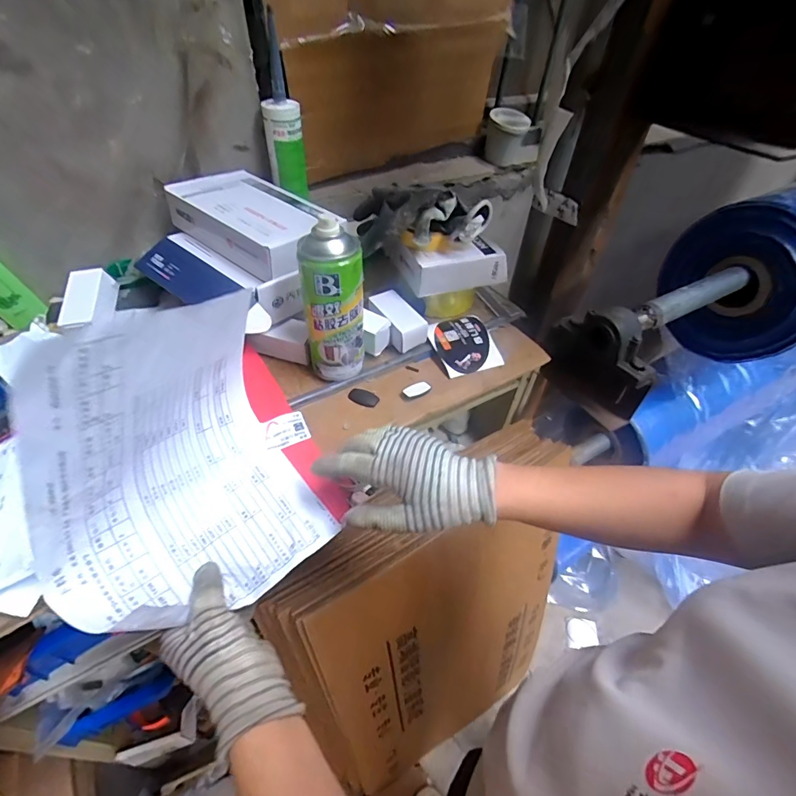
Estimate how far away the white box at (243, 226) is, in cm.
53.4
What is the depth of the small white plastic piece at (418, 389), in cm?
52.2
